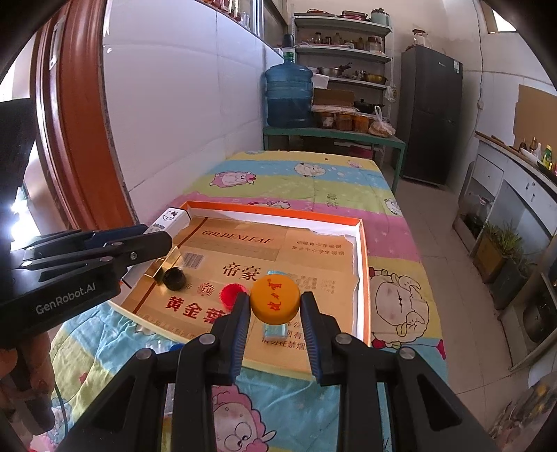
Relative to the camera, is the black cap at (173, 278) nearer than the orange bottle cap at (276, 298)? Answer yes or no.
No

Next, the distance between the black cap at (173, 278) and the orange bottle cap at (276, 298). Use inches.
Approx. 7.2 in

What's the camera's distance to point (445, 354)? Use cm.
Approx. 15.9 cm

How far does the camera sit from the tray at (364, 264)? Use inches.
Approx. 9.4 in

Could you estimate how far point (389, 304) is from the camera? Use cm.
Approx. 22.3 cm

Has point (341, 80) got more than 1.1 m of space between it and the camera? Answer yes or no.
Yes

